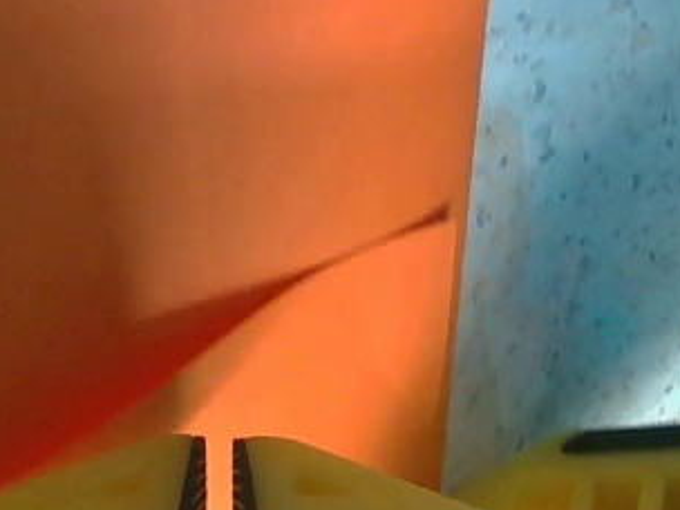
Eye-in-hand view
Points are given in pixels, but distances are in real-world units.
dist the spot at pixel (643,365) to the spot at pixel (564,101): 7.6cm
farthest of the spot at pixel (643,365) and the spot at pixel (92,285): the spot at pixel (643,365)
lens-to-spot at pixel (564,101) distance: 13.1cm
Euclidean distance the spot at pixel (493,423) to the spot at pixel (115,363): 8.2cm
